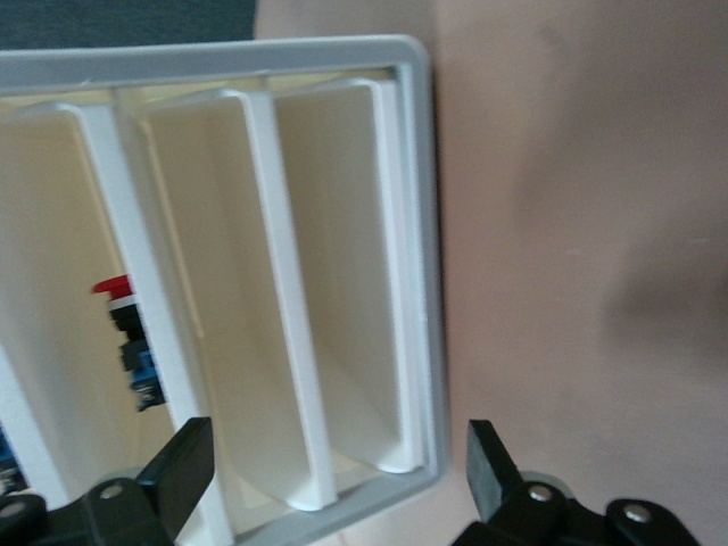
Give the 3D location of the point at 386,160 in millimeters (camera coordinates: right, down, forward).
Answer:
(10, -63, 238)

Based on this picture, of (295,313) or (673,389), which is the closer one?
(673,389)

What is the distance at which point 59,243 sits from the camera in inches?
10.98

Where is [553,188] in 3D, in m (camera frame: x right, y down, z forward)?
(0.073, -0.035, 0.172)

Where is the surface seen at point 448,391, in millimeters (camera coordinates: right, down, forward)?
(53, 75, 288)

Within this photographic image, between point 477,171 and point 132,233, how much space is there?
16.1 centimetres

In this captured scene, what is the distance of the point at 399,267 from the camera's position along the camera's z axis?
0.261 m

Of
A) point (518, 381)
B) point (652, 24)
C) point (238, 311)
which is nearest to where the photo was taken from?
point (652, 24)

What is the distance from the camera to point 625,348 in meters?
0.157

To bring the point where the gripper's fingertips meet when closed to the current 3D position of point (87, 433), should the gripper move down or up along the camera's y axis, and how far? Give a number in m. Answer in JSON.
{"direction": "down", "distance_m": 0.030}

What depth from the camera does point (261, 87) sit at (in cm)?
19.9

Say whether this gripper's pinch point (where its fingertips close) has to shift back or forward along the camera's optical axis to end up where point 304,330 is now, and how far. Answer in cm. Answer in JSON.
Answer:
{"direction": "forward", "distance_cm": 7.3}

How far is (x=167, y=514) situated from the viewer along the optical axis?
0.117 m

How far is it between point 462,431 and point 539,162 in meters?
0.181

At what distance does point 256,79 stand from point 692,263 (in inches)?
7.15

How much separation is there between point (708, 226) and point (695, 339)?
35 mm

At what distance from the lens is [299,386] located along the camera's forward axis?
249 millimetres

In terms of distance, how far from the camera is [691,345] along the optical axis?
0.135 meters

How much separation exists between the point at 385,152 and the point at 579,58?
108mm

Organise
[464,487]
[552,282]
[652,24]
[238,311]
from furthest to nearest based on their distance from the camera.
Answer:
[238,311], [464,487], [552,282], [652,24]

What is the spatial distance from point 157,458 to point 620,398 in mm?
158

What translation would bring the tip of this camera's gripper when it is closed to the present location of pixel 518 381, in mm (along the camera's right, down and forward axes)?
(85, -11, 54)

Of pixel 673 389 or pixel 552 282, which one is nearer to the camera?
pixel 673 389

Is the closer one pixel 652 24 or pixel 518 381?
pixel 652 24

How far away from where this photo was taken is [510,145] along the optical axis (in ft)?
0.621

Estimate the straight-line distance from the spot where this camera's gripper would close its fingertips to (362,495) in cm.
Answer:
15.7

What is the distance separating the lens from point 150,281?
0.657 feet
